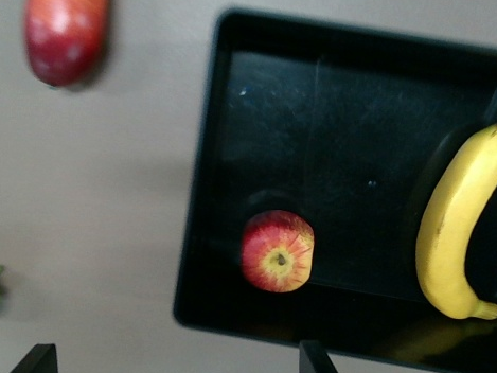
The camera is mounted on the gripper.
To aim straight at the mango at column 66, row 6, how far up or down in the gripper's own frame should the gripper travel?
A) down 0.195m
B) up 0.195m
Answer:
B) up 0.195m
Quick one: is the mango at column 66, row 6 leftward of the tool tip?
A) No
B) Yes
Answer:
B) Yes
gripper pushed 0.094m where it points... still short of the mango at column 66, row 6?
A) Yes
B) No
Answer:
A) Yes
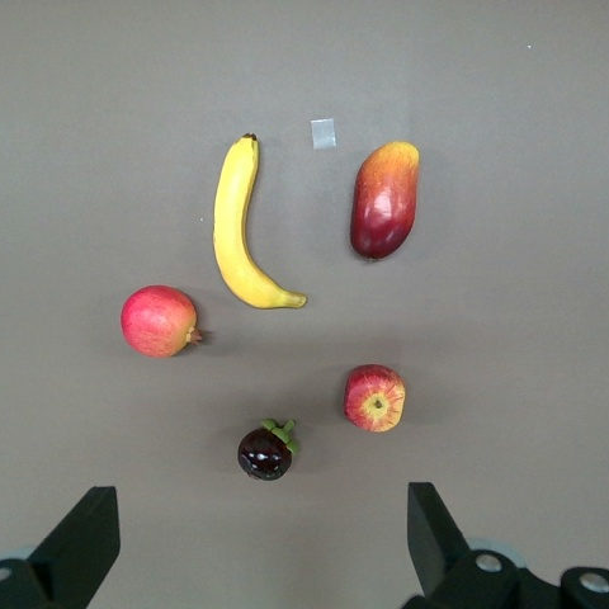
To aim straight at the banana at column 236, row 229, how far up or down in the gripper's own frame should the gripper travel?
A) up 0.116m
B) down 0.116m
Answer:
A) up 0.116m
Quick one: is the banana at column 236, row 229 leftward of the tool tip?
A) No
B) Yes
Answer:
B) Yes
gripper pushed 0.26m where it points... still short of the apple at column 374, row 397?
A) No
B) Yes
Answer:
B) Yes
